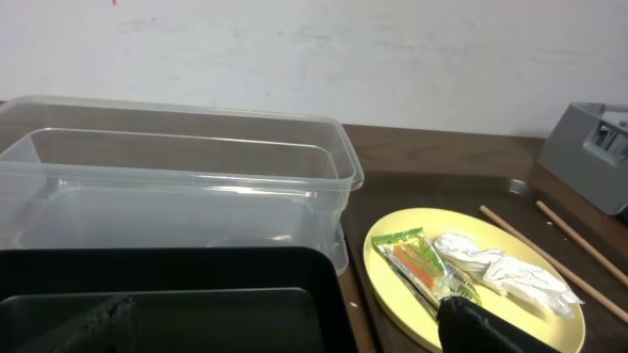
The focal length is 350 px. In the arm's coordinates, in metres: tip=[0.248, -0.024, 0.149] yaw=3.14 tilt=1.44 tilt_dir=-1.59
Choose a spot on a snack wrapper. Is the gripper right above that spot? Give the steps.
Snack wrapper: at (437, 278)
Going straight down, the gripper lands: below the image
Error right in the image ≈ 0.153 m
Error up in the image ≈ 0.159 m
Image right, in the arm's axes = (cos(yaw), sin(yaw)) = (cos(3.14), sin(3.14)) = (-1.000, 0.002)
Image up, in the arm's axes = (-sin(yaw), cos(yaw)) = (-0.002, -1.000)
Move = error right * image right + error up * image up = 0.153 * (-1.000, 0.002) + 0.159 * (-0.002, -1.000) = (-0.153, -0.159) m
New position = tip + move = (0.248, -0.024) + (-0.153, -0.159) = (0.095, -0.183) m
Length of the move = sqrt((-0.153)^2 + (-0.159)^2) = 0.221 m
Lined up (within 0.02 m)? 0.221 >= 0.02, so no
